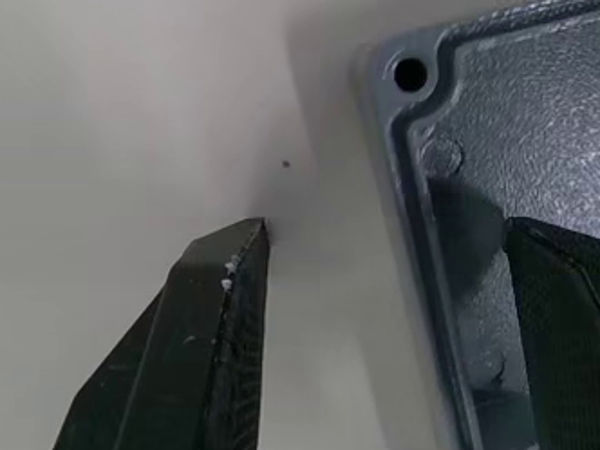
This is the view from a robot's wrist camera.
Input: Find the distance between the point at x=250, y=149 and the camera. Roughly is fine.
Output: About 10 centimeters
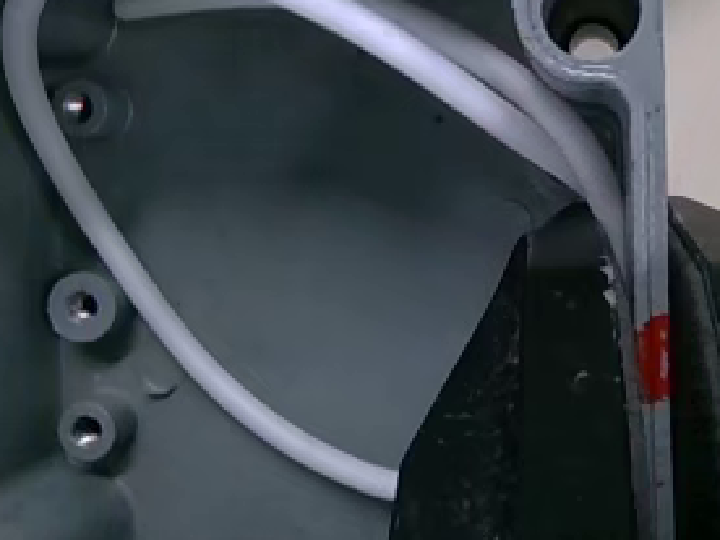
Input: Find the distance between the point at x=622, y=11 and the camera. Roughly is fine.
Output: About 8 centimeters
